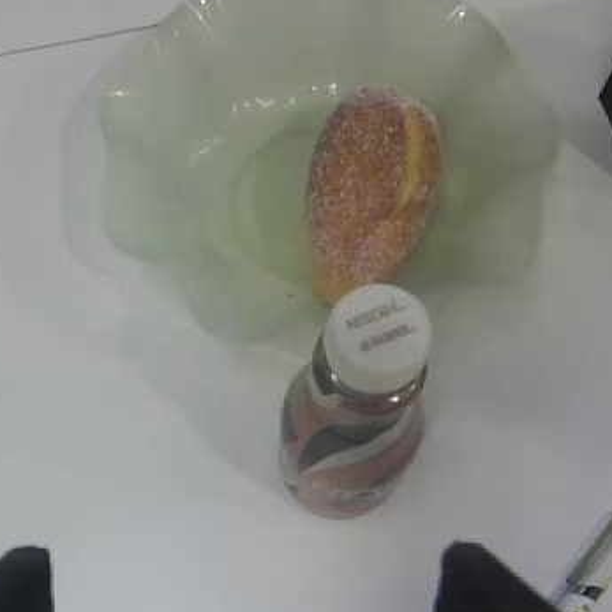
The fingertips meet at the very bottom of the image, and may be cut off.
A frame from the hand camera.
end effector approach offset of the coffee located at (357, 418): 16.4 cm
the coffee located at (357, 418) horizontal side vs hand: right
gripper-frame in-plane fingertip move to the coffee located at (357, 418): right by 3.9 cm, down by 4.3 cm
